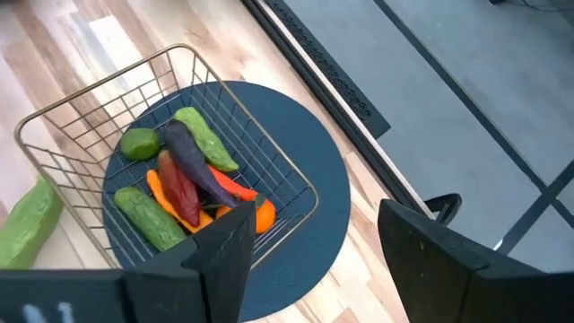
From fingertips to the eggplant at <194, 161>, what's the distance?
0.319 metres.

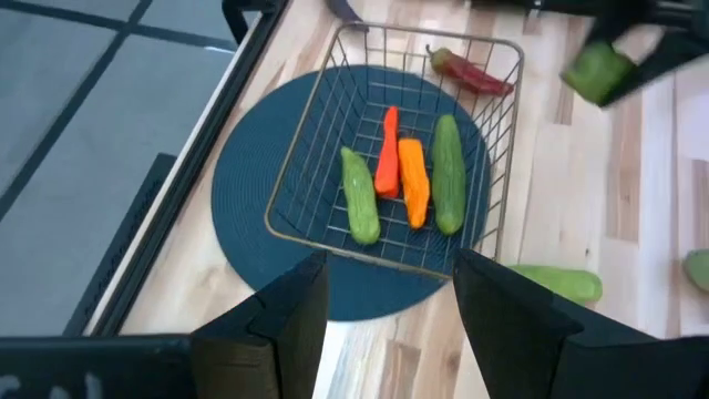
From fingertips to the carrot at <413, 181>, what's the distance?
0.352 metres.

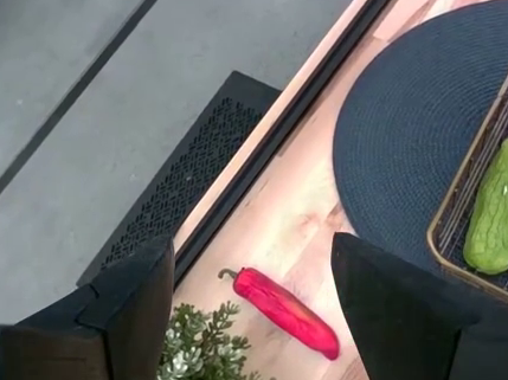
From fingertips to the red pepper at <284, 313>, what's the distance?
0.299 metres.

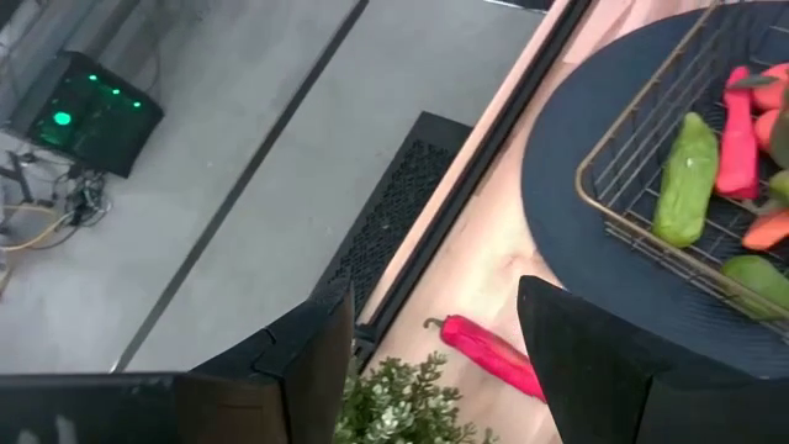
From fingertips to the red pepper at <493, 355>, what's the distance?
0.303 metres.

